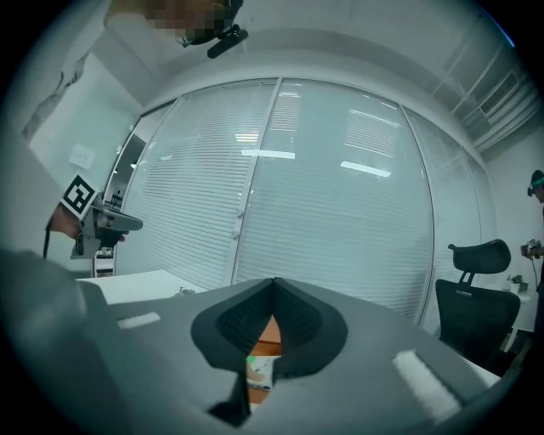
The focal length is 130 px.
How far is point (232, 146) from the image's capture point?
0.668m

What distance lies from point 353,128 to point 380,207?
489 mm

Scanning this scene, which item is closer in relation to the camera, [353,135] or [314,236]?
[314,236]

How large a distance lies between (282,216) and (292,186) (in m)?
0.145

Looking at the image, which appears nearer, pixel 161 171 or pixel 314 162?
pixel 314 162

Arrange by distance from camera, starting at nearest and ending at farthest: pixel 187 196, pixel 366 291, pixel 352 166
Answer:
pixel 366 291, pixel 352 166, pixel 187 196

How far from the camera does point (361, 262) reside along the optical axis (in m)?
0.470

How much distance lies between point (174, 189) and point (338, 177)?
91.2 cm

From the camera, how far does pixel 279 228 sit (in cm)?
54.2

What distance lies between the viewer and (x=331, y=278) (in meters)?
0.477

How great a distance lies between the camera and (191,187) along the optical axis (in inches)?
25.44

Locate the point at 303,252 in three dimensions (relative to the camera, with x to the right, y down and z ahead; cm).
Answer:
(12.7, 15.5, 51.0)

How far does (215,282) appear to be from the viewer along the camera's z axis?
522 mm

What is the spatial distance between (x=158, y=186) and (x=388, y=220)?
4.425 feet

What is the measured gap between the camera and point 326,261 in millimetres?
492

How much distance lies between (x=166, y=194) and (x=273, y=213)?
2.269 ft

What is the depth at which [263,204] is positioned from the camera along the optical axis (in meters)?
0.570

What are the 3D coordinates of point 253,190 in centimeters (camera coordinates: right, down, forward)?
(-9.1, -11.5, 58.9)

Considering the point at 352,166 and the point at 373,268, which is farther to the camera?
the point at 352,166

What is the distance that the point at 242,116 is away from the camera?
0.717 meters

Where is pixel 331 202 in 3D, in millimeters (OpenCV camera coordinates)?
(255, -56, 536)

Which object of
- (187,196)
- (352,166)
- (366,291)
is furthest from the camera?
(187,196)

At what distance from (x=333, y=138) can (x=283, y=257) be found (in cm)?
66.2
